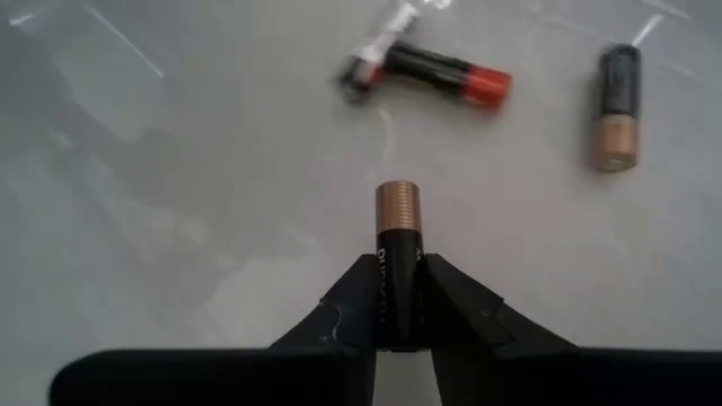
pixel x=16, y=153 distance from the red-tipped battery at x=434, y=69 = 21.0cm
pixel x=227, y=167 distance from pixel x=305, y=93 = 5.0cm
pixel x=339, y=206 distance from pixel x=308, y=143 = 3.4cm
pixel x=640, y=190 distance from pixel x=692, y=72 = 6.1cm
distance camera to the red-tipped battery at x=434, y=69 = 14.9cm
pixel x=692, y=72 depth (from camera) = 14.7cm
